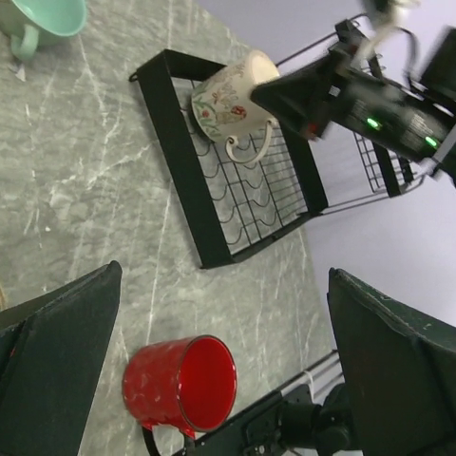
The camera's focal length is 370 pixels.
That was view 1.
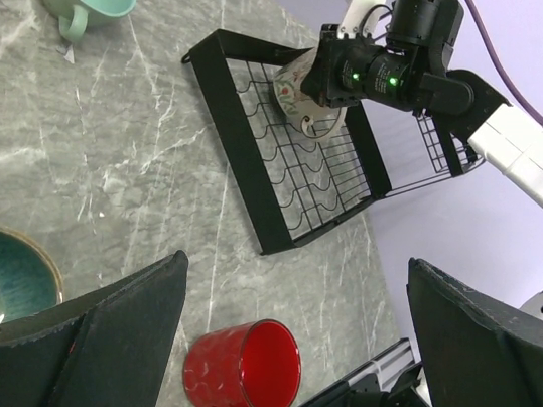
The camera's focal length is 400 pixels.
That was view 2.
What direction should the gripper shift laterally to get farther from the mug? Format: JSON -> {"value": "right"}
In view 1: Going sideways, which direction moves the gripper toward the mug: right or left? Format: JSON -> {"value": "left"}
